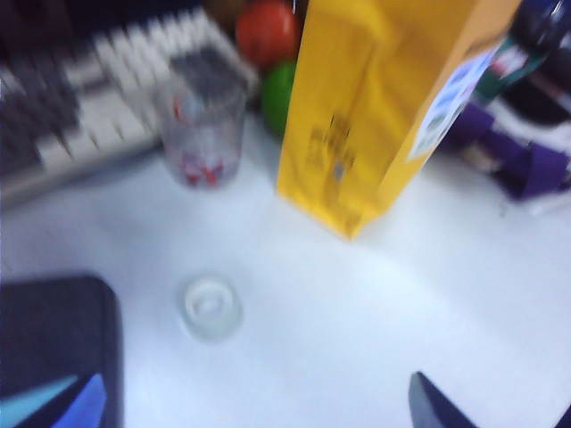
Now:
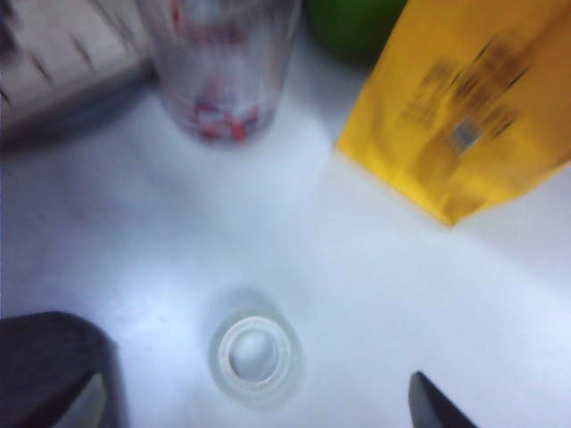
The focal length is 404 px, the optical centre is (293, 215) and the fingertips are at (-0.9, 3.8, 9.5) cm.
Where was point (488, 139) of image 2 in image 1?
[348, 170]
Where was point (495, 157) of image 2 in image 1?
[354, 181]
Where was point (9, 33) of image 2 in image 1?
[76, 118]
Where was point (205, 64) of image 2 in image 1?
[192, 138]
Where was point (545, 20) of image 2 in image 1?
[351, 99]
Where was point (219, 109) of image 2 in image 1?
[197, 161]
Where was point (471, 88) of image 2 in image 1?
[333, 140]
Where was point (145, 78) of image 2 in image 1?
[156, 147]
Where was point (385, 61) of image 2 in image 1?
[290, 130]
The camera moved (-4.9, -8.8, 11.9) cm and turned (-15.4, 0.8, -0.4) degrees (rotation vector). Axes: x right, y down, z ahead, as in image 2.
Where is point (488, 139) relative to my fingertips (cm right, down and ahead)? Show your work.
Match in image 1: (348, 170)
Lens distortion: small
Corrected for the turn = (348, 170) rotated by (15.4, -0.8, 0.4) degrees = (347, 54)
Parallax in x = 347 - 488 = -141 px
Pixels from centre = 347 - 293 = 54 px
Depth = (focal length × move right - pixels from centre × move ahead) / parallax = (404 × (-4.9) - 54 × 11.9) / (-141) = (-1979.6 - 642.6) / (-141) = -2622.2 / (-141) = 18.6 cm
Right of the camera = (x - centre x) × depth / focal length = (488 - 293) × 18.6 / 404 = 9.0 cm
Down from the camera = (y - centre y) × depth / focal length = (139 - 215) × 18.6 / 404 = -3.5 cm
From the fingertips = (right, down, depth) - fingertips = (9.0, -3.5, 18.6) - (-0.9, 3.8, 9.5) = (9.9, -7.3, 9.1) cm
If I closed now, would that point be between the fingertips? no
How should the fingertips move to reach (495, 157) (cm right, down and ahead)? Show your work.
Match in image 1: (354, 181)
Lens distortion: small
Corrected for the turn = (354, 181) rotated by (15.4, -0.8, 0.4) degrees = (352, 67)
Parallax in x = 352 - 495 = -143 px
Pixels from centre = 352 - 293 = 59 px
Depth = (focal length × move right - pixels from centre × move ahead) / parallax = (404 × (-4.9) - 59 × 11.9) / (-143) = (-1979.6 - 702.1) / (-143) = -2681.7 / (-143) = 18.8 cm
Right of the camera = (x - centre x) × depth / focal length = (495 - 293) × 18.8 / 404 = 9.4 cm
Down from the camera = (y - centre y) × depth / focal length = (157 - 215) × 18.8 / 404 = -2.7 cm
From the fingertips = (right, down, depth) - fingertips = (9.4, -2.7, 18.8) - (-0.9, 3.8, 9.5) = (10.3, -6.5, 9.3) cm
If I closed now, would that point be between the fingertips? no
